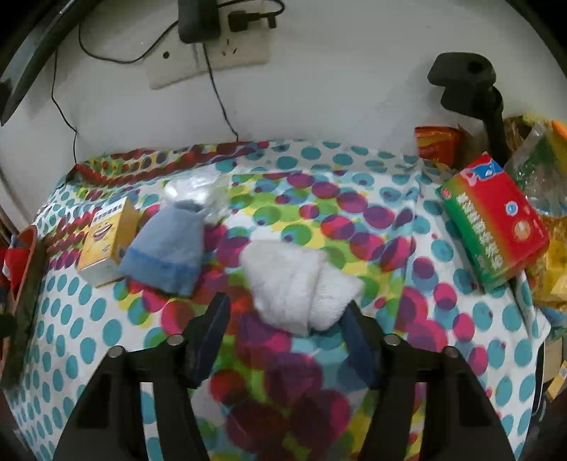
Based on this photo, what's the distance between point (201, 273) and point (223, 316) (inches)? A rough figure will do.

The distance is about 3 inches.

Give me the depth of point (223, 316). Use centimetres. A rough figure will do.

Its depth is about 10 centimetres.

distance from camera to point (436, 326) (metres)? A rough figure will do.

About 0.11 metres.

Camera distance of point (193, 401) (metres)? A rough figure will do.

Estimated at 0.10 metres.

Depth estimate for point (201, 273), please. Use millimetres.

About 155 millimetres.

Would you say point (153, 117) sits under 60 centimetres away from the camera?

yep

